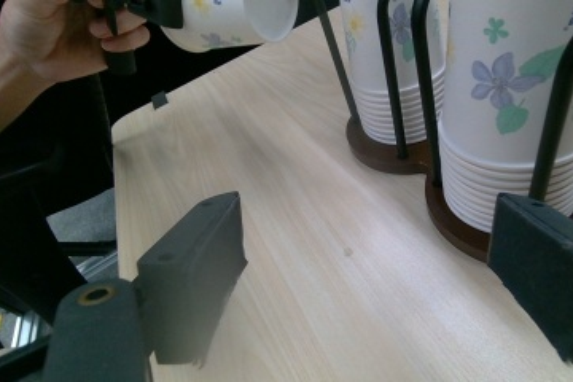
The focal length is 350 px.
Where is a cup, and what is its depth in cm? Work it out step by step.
Pixel: (225, 23)
Edges: (183, 26), (292, 26)
Span in the image = 292 − 183 = 109 px
True span ≈ 7.2 cm
Distance = focal length × true span ÷ span in the image = 350 × 7.2 ÷ 109 = 23.1 cm
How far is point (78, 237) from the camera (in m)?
1.480
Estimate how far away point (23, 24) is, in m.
0.257
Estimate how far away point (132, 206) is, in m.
0.321
